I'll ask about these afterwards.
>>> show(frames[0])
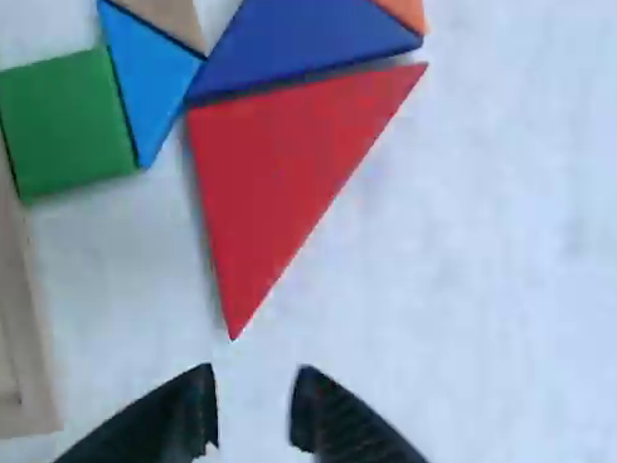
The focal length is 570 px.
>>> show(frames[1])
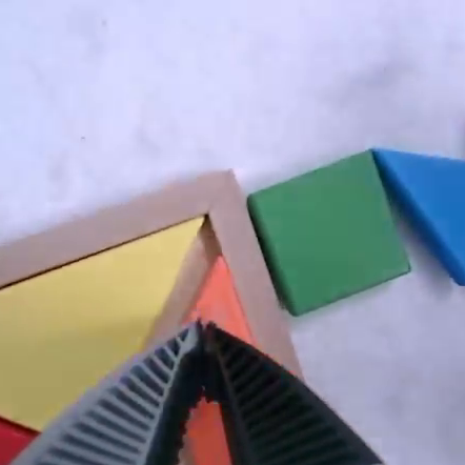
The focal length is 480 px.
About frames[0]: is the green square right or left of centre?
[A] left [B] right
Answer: [A]
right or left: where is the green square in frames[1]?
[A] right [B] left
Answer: [A]
